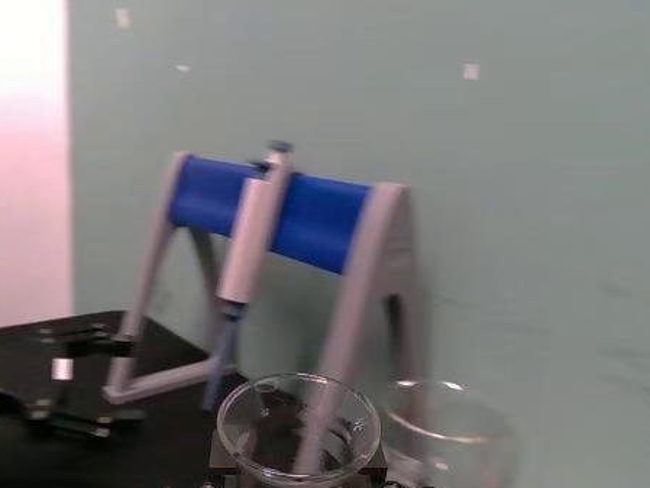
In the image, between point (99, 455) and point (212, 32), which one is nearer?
point (99, 455)

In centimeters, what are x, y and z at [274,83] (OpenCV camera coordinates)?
(-5.5, -17.3, 61.8)

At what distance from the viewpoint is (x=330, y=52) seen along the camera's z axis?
0.557 metres

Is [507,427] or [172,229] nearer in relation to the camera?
[507,427]

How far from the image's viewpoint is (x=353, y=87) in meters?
0.541

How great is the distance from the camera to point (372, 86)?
0.525m

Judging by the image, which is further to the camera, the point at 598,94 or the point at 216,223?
the point at 216,223

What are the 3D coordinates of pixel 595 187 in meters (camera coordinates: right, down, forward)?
(0.179, -0.037, 0.399)

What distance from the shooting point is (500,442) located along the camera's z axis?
389mm

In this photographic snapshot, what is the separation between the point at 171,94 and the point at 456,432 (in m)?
0.567

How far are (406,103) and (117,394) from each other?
41.5 cm

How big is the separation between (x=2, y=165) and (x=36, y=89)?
15.0 centimetres

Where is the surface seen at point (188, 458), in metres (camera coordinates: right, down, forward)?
(-0.126, 0.199, 0.512)

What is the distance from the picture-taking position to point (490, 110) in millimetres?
448

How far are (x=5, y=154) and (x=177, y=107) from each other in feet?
1.377

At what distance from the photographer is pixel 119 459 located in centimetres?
49.3

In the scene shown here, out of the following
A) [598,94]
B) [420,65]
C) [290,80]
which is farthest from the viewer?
[290,80]

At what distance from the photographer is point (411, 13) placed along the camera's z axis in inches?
19.29

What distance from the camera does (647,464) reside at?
389 mm

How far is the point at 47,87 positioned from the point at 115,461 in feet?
2.474

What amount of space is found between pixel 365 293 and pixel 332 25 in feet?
0.944

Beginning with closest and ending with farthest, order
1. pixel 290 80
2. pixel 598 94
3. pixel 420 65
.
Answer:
pixel 598 94 < pixel 420 65 < pixel 290 80

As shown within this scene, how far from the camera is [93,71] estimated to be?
3.059 feet
